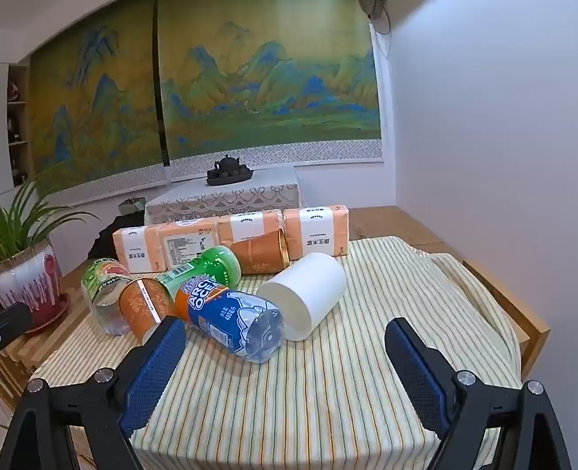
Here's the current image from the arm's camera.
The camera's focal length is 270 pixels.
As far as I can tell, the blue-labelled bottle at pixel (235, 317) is 0.24 m from the camera.
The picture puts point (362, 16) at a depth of 1.39 m.
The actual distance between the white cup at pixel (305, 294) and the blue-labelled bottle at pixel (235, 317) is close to 0.07 m.
